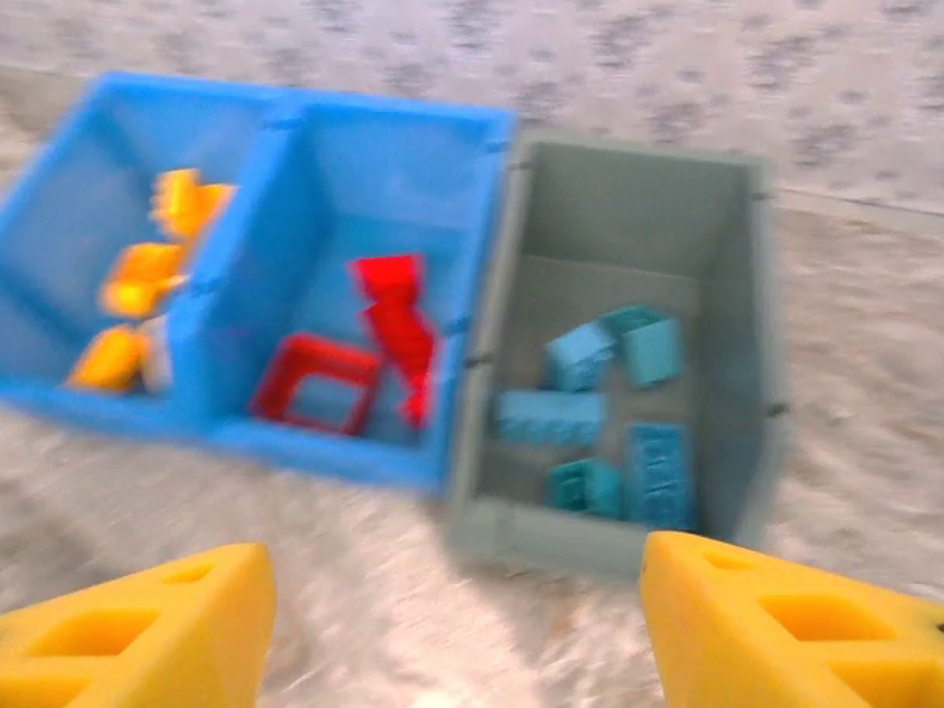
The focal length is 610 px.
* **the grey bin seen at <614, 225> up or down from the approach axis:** down
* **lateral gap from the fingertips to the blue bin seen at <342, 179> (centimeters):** left 8.2
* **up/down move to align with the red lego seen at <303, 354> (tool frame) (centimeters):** down 11.3
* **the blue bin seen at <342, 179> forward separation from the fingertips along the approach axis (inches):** 15.9
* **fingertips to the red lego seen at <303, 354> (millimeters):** 330
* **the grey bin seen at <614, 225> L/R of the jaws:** right
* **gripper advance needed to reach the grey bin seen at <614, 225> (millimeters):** 348
